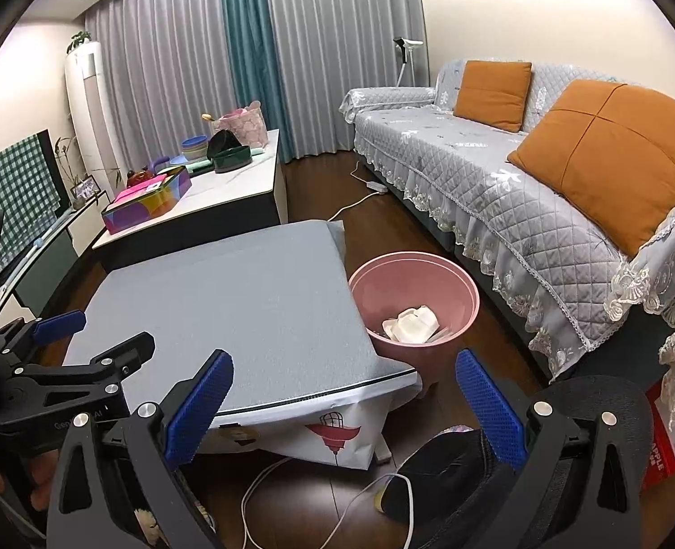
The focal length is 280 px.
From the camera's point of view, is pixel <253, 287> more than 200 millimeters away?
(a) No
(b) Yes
(b) Yes
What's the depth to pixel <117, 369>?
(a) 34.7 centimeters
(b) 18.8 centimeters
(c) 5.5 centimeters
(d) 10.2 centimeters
(d) 10.2 centimeters
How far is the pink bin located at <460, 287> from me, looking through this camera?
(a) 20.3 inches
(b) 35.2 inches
(a) 20.3 inches
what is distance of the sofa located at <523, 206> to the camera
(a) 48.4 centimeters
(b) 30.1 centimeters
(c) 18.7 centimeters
(a) 48.4 centimeters
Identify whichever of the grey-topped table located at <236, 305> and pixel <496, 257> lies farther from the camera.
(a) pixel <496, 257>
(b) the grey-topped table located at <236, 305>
(a) pixel <496, 257>
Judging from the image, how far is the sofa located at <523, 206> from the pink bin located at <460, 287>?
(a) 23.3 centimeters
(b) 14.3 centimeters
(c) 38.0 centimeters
(a) 23.3 centimeters
